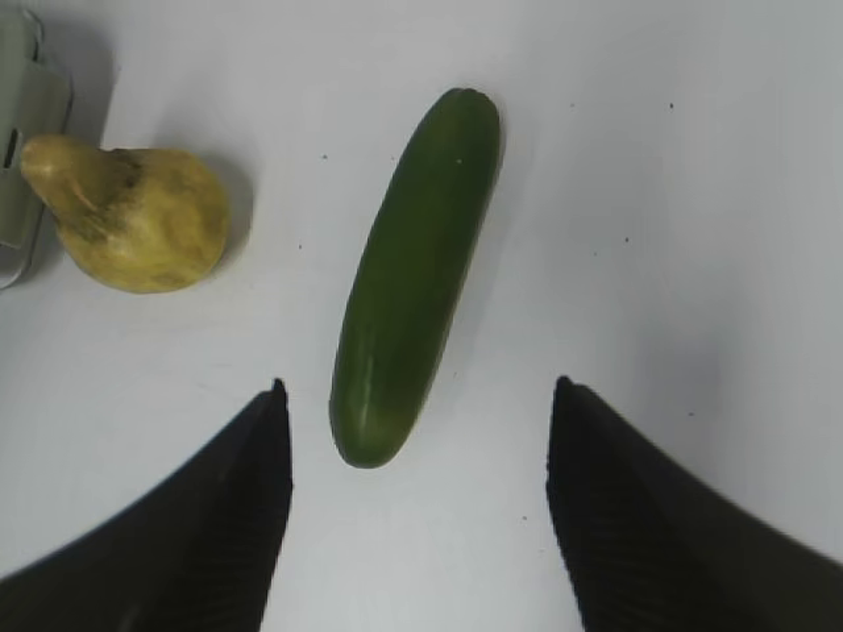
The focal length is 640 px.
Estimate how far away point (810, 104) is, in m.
0.312
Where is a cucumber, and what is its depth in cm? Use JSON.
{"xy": [416, 256], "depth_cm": 28.1}
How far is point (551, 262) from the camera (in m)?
0.316
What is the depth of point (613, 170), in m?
0.318
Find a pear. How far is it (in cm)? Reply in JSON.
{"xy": [141, 213], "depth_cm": 27.9}
